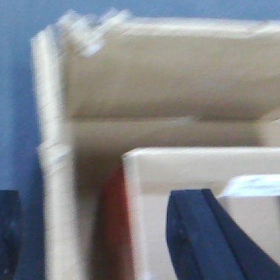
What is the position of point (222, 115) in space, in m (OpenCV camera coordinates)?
(0.096, -0.029, 0.449)

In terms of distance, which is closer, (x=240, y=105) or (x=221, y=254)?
(x=221, y=254)

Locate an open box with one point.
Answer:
(58,169)

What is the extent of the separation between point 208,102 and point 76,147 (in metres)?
0.150

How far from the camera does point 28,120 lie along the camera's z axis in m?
0.402

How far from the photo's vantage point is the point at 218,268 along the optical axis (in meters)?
0.082

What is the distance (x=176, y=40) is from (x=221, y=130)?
202 millimetres

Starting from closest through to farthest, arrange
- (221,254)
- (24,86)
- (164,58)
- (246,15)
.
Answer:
(221,254) → (164,58) → (24,86) → (246,15)

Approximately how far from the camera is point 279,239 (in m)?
0.411

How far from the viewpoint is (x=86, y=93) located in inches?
13.74

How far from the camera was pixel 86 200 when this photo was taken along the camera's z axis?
40.7 cm

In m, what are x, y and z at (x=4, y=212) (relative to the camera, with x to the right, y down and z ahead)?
(-0.035, 0.019, 0.094)

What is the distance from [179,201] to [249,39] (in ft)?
0.724

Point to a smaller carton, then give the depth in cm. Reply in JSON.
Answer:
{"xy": [221, 162], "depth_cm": 28.0}

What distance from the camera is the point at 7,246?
9.1 centimetres

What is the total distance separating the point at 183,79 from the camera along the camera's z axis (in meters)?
0.341

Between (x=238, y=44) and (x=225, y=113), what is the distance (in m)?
0.158

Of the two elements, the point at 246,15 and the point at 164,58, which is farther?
the point at 246,15

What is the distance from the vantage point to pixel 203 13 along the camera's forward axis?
540 millimetres
